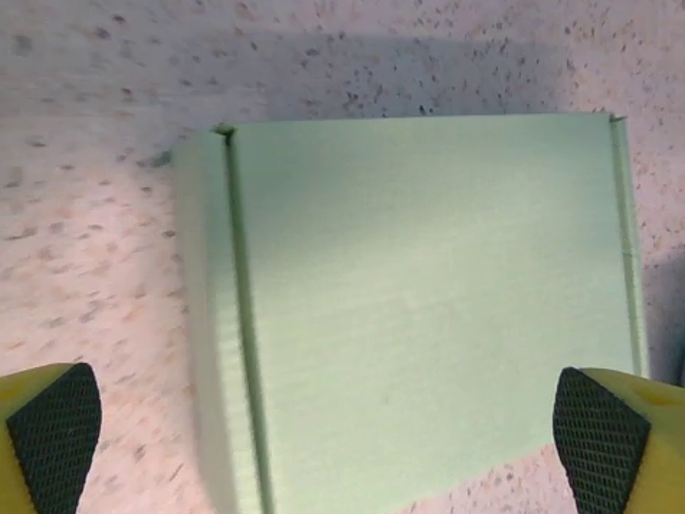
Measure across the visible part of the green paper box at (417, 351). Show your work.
Real size ≈ 10.1 cm
Endpoints: (396, 120), (431, 493)
Size in the image = √((431 − 396)² + (493 − 120)²) = 375 px
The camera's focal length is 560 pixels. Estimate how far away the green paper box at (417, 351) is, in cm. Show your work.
Distance = focal length × real size ÷ size in the image = 560 × 10.1 ÷ 375 = 15.1 cm
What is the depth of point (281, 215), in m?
0.13
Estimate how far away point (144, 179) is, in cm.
15.9
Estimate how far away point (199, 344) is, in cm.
15.1
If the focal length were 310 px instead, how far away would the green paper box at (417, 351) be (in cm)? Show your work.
Distance = focal length × real size ÷ size in the image = 310 × 10.1 ÷ 375 = 8.3 cm
